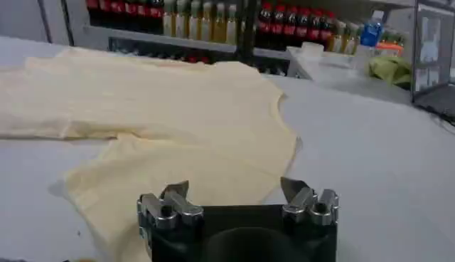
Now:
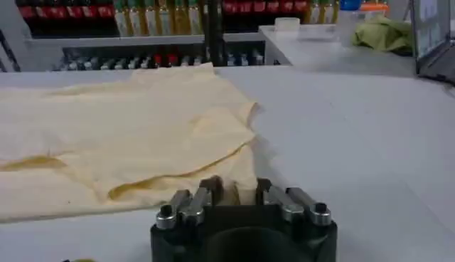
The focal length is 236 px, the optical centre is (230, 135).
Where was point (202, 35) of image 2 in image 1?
[234, 46]
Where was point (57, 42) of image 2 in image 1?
[110, 31]
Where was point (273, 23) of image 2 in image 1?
[300, 46]
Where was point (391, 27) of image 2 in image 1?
[400, 65]
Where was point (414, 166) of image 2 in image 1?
[391, 154]
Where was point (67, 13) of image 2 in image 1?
[124, 8]
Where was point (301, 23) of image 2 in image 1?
[324, 50]
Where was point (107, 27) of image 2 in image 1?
[155, 26]
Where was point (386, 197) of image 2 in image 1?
[368, 165]
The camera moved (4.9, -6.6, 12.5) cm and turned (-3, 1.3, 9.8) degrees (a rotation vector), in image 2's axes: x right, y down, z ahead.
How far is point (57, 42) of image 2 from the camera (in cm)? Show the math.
Same point in image 1: (110, 31)
Lens distortion: small
With the camera's turn undone = (110, 31) rotated by (3, -1.3, -9.8) degrees = (83, 38)
Disparity in x = 83 - 57 = 26 px
Pixels from centre = 83 - 230 = -147 px
Depth = (focal length * move right - pixels from centre * move ahead) / disparity = (236 * 4.9 - (-147) * 12.5) / 26 = (1156.4 - (-1837.5)) / 26 = 2993.9 / 26 = 115.2 cm
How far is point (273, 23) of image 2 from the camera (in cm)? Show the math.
Same point in image 1: (300, 46)
Lens distortion: small
With the camera's turn undone = (300, 46) rotated by (3, -1.3, -9.8) degrees = (278, 22)
Disparity in x = 278 - 273 = 5 px, too small to triangulate
Depth by eye: about 123.5 cm
